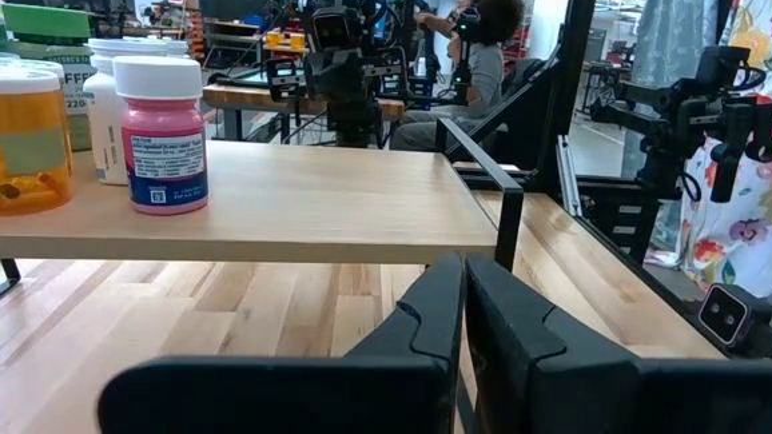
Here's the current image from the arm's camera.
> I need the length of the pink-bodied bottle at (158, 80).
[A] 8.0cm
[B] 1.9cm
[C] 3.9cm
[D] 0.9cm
[A] 8.0cm
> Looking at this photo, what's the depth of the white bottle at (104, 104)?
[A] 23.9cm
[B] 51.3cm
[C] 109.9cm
[A] 23.9cm
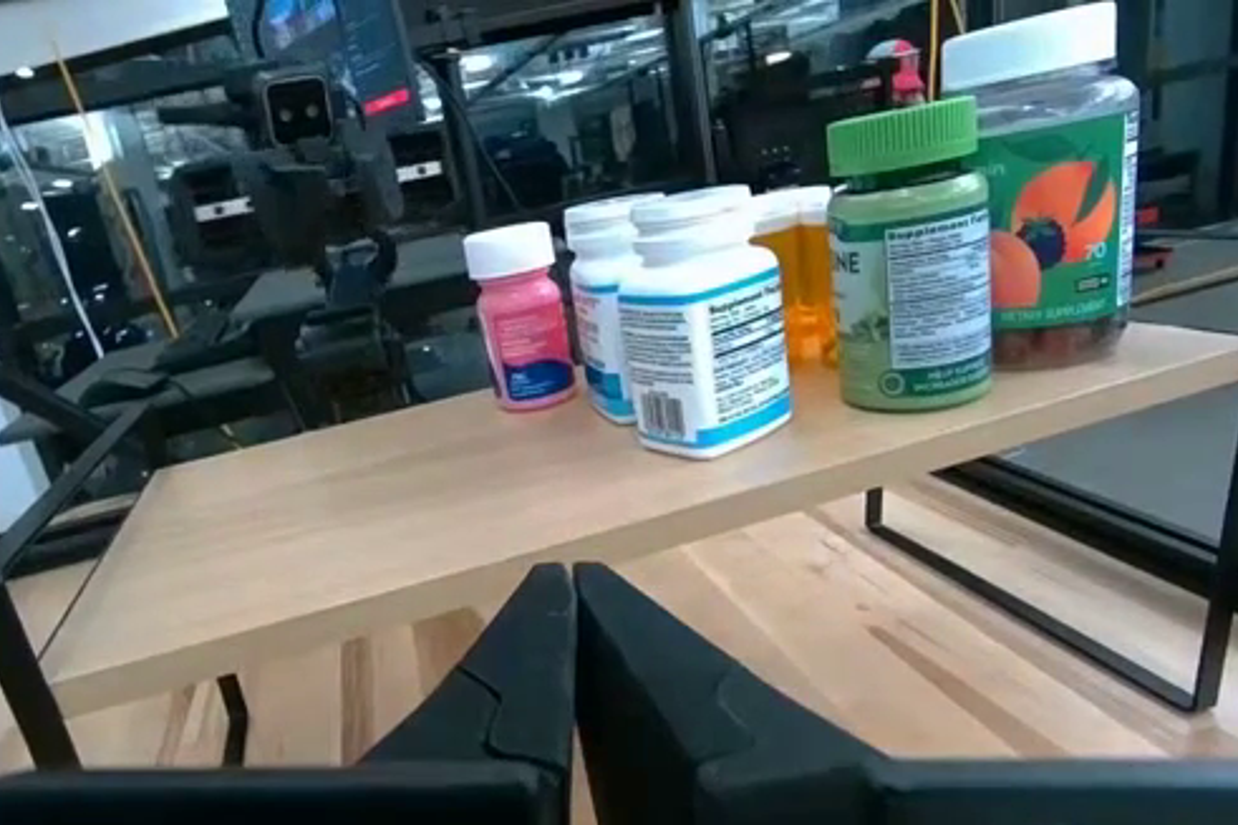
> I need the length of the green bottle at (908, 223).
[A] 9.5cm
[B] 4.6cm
[A] 9.5cm
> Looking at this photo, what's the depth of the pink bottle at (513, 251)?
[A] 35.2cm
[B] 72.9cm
[A] 35.2cm
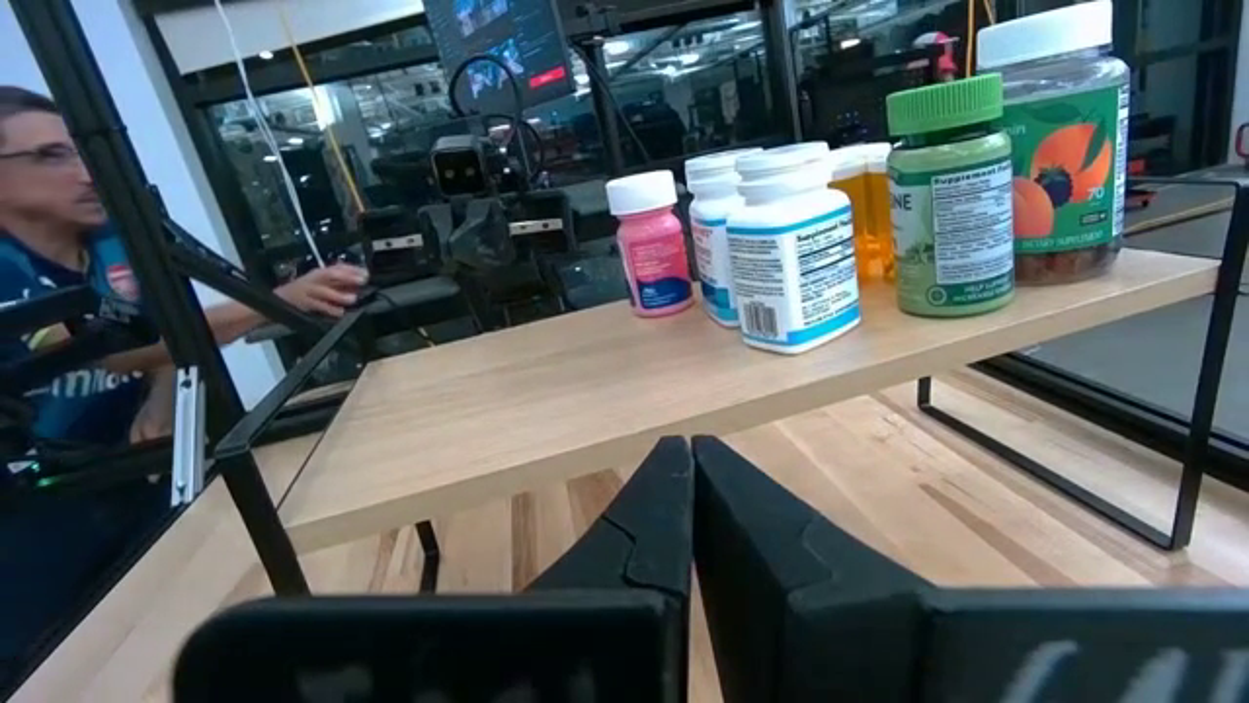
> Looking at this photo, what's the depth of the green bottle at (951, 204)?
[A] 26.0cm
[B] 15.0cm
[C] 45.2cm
[A] 26.0cm
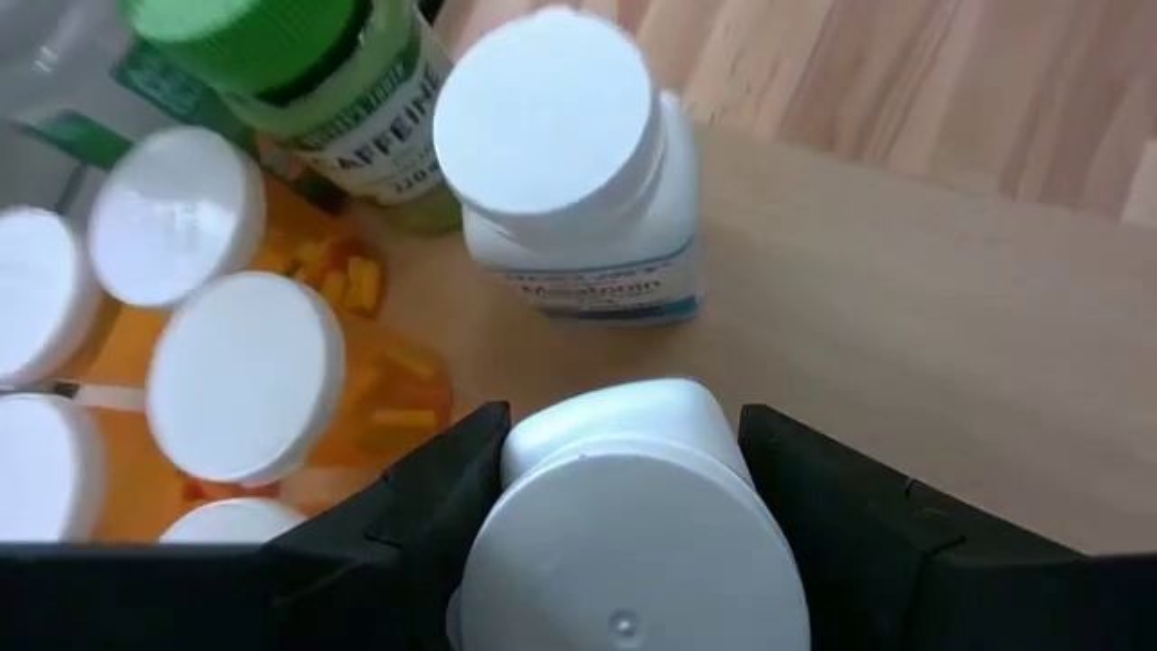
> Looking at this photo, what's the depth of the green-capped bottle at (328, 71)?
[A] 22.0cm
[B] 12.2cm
[B] 12.2cm
